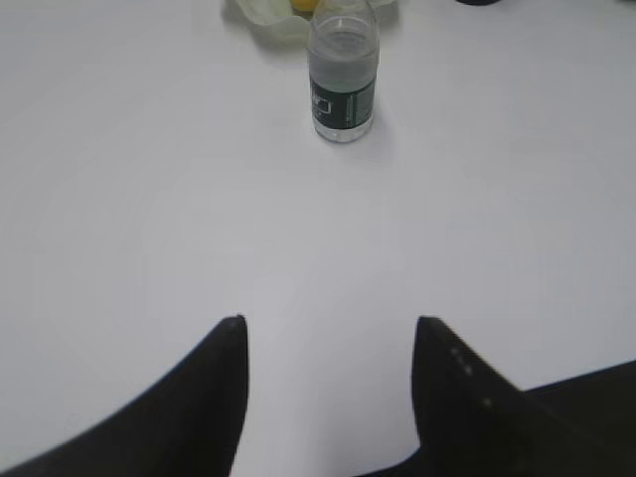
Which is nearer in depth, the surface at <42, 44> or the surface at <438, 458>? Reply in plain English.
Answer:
That would be the surface at <438, 458>.
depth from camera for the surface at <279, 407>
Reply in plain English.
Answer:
Approximately 36.4 cm.
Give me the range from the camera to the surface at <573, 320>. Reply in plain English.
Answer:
Estimated at 38.8 cm.
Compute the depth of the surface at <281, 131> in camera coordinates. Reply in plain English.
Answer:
The camera is 47.6 cm from the surface at <281, 131>.
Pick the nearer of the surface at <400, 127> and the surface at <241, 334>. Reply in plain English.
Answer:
It's the surface at <241, 334>.
